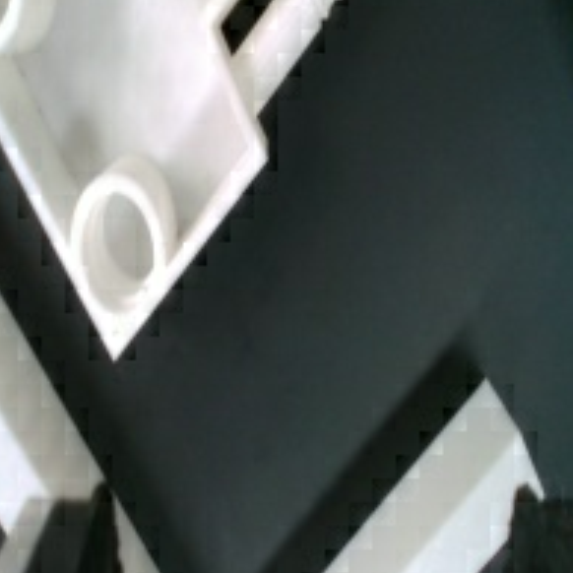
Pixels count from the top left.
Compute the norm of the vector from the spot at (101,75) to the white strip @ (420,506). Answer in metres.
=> 0.166
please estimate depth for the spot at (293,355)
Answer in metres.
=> 0.209
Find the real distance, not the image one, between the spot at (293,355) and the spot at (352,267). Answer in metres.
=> 0.034
